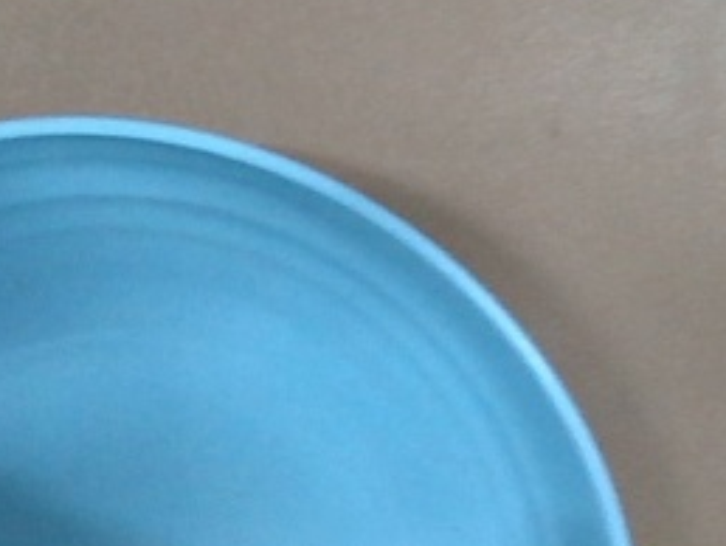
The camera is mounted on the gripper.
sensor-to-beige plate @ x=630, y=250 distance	Not in the image.
blue plate (x, y)	x=122, y=434
pixel x=617, y=187 distance to camera	20.5 centimeters.
